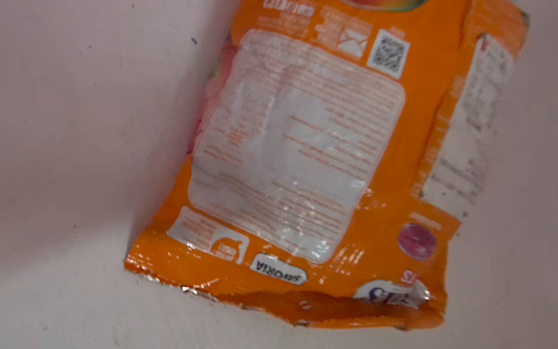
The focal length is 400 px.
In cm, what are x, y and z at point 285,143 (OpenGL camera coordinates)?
(0.1, 0.9, -13.8)

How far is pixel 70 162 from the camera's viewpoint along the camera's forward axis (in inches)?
4.70

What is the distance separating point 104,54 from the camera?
126 mm

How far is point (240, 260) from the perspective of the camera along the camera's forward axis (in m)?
0.14

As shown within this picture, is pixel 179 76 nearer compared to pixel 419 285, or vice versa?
pixel 179 76

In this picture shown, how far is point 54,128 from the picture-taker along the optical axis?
4.58 inches

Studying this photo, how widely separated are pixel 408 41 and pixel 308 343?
0.11 m

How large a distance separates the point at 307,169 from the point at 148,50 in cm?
6.7

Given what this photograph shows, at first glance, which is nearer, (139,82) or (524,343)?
(139,82)

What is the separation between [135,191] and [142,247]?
18 mm

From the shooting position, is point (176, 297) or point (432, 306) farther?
point (432, 306)

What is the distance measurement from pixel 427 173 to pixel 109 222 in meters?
0.11

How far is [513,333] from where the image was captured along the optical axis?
0.819 feet

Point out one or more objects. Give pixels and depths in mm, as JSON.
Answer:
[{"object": "orange packet", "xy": [306, 130], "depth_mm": 139}]

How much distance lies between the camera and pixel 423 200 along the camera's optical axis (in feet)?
0.53

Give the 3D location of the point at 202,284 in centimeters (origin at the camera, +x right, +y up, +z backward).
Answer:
(-2.7, -3.7, -14.2)

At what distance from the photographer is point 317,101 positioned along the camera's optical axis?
0.457ft

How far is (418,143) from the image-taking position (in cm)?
15.5
